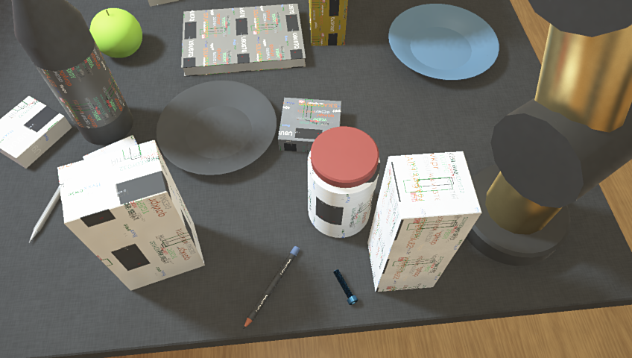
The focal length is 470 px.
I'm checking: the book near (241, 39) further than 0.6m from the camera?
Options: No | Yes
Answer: Yes
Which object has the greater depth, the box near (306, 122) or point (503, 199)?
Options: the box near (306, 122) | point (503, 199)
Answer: the box near (306, 122)
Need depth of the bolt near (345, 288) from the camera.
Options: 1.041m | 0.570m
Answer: 0.570m
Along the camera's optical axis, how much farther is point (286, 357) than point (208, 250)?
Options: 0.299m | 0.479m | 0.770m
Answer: 0.770m
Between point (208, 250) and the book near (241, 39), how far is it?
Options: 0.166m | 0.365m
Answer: 0.365m
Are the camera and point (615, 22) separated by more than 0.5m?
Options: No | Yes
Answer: No
